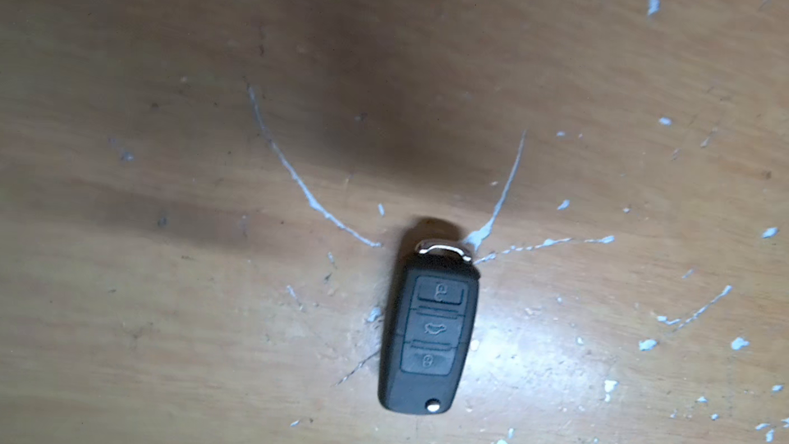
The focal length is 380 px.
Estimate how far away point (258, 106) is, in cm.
12.7
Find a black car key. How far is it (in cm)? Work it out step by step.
Pixel: (432, 309)
Edge pixels: (385, 319), (471, 335)
Apparent size = √((471 − 385)² + (335 − 319)²) = 87 px
True size ≈ 3.4 cm
Distance = focal length × true size / apparent size = 380 × 3.4 / 87 = 14.9 cm
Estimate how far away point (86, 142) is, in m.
0.124
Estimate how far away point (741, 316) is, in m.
0.182
